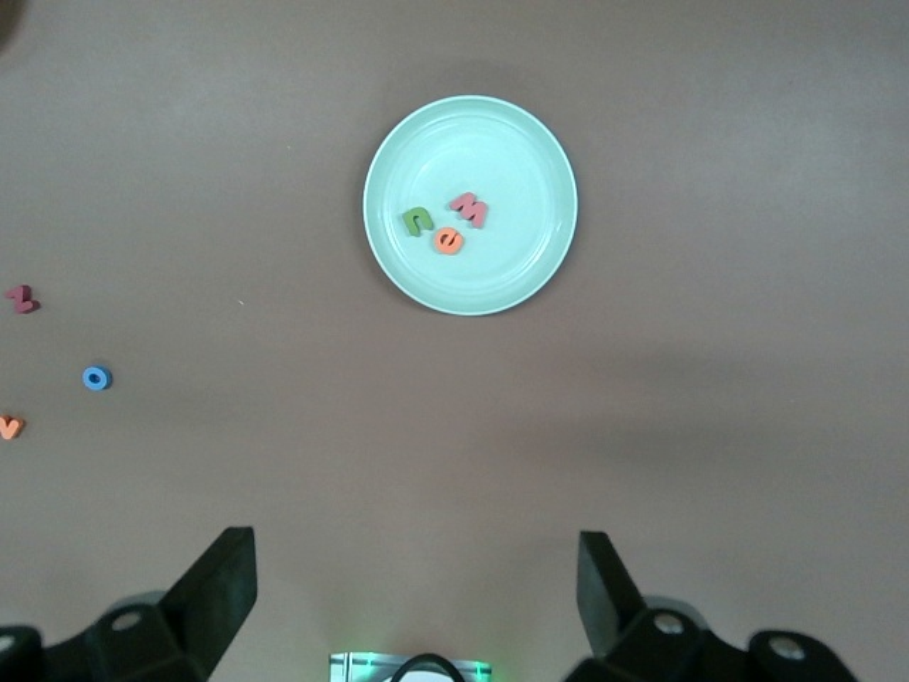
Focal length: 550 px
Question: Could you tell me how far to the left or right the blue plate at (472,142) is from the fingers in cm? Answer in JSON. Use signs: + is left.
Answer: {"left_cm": -2.8}

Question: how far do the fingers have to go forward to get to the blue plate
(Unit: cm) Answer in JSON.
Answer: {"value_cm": 37.6}

